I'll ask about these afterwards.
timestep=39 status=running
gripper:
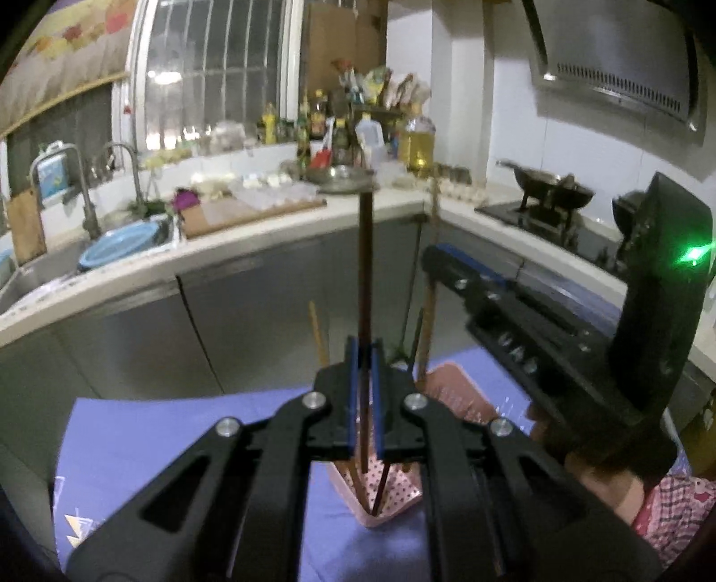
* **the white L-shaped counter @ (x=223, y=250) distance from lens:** 54.7 cm
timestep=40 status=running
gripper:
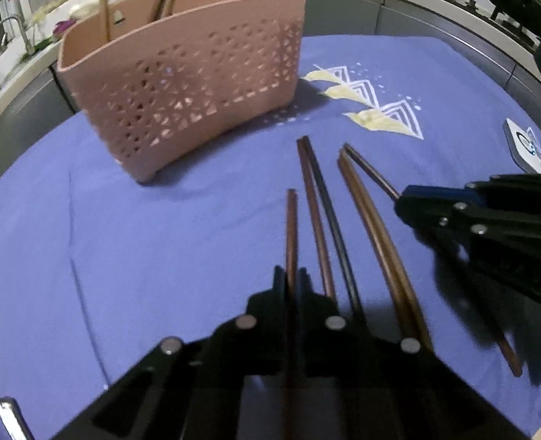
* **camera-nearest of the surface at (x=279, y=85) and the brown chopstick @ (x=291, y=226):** the brown chopstick @ (x=291, y=226)
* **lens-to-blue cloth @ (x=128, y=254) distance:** 13.6 cm
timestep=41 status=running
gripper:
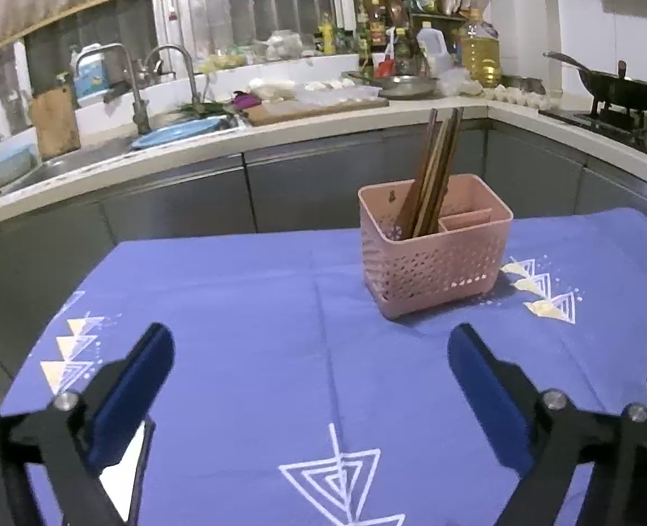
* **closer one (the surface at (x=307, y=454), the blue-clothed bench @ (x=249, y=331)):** the surface at (x=307, y=454)
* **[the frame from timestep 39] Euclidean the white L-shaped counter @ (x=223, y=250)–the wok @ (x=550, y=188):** 87.9 cm
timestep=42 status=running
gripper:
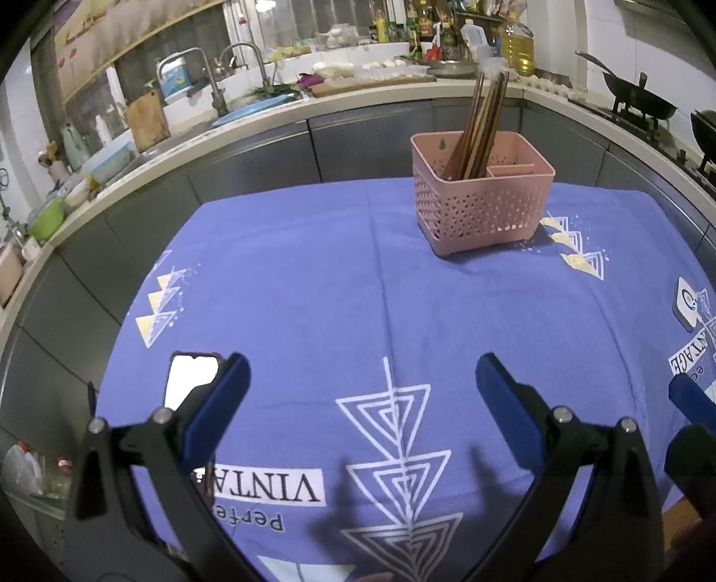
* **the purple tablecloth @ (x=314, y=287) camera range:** 31.6 cm
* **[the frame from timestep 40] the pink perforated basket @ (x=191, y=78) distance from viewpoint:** 12.2 cm
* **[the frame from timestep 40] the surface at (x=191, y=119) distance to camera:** 14.7 cm
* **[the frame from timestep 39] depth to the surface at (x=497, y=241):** 69.1 cm
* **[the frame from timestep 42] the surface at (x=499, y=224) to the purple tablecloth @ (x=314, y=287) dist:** 23.3 cm
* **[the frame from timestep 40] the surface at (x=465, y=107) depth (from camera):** 21.1 cm
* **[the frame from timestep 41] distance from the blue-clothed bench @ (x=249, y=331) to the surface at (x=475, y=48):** 120.9 cm
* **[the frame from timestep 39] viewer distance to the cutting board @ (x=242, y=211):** 65.9 cm
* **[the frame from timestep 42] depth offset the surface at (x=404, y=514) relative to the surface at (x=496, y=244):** -15.9 cm
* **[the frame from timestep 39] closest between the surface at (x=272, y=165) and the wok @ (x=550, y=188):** the wok @ (x=550, y=188)
